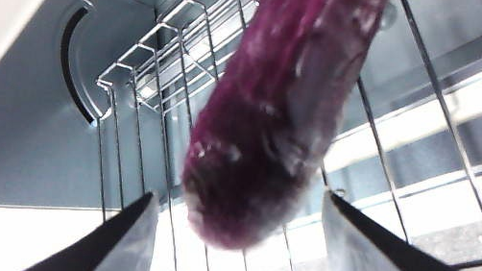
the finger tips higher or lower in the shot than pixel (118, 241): higher
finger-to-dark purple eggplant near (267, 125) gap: 26 mm
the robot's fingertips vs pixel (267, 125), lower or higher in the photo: lower
